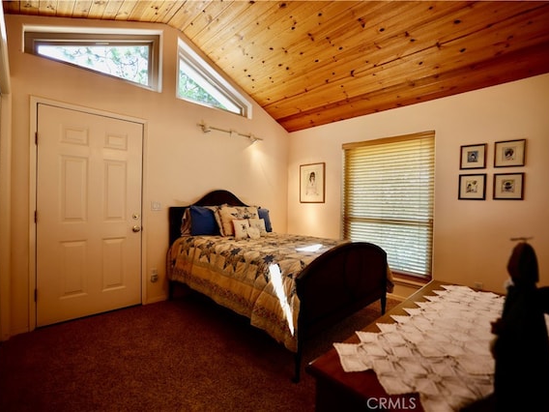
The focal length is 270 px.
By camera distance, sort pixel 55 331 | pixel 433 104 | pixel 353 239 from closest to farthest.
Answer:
pixel 55 331, pixel 433 104, pixel 353 239

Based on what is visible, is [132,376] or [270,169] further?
[270,169]

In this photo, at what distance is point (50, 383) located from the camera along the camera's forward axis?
1.77m

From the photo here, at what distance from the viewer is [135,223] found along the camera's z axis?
3061 millimetres

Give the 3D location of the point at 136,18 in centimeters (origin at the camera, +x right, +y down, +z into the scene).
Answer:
(-156, -212, 303)

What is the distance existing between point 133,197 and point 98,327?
1351 mm

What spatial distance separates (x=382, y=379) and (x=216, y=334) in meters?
1.98

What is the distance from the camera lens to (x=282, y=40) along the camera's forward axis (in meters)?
3.10

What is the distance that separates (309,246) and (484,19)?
2474 millimetres

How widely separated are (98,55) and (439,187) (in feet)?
13.6

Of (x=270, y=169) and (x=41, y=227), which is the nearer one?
(x=41, y=227)

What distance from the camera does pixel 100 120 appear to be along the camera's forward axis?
279 cm

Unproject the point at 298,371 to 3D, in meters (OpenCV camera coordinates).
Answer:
(0.16, 1.11, 1.83)

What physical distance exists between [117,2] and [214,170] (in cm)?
204

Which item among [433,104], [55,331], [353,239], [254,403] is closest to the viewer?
[254,403]

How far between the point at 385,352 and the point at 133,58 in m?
3.78

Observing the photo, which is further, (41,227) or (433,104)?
(433,104)

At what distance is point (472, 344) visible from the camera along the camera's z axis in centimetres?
102

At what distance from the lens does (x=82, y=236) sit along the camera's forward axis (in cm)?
271

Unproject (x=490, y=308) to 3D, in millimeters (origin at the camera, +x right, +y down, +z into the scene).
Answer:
(1045, 494, 1357)

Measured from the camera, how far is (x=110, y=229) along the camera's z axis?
2883 mm

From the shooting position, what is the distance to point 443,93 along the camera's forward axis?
3194 millimetres

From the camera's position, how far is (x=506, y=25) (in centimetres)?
237
